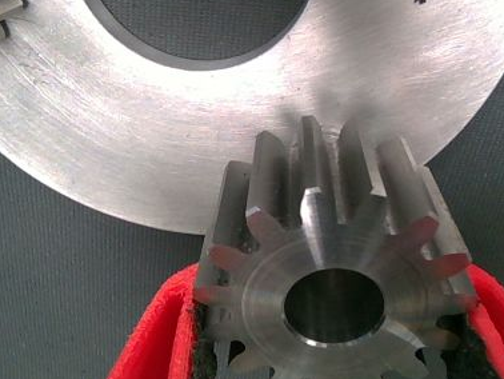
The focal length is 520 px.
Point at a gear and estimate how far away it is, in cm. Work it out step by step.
Pixel: (334, 262)
Opposite edges: (213, 228), (471, 305)
Span in the image = √((471 − 213)² + (305 − 228)²) = 269 px
Actual span ≈ 4.0 cm
Depth = focal length × actual span ÷ span in the image = 520 × 4.0 ÷ 269 = 7.7 cm
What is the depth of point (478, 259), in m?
0.134
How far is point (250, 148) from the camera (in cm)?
11.6
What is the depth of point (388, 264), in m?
0.073
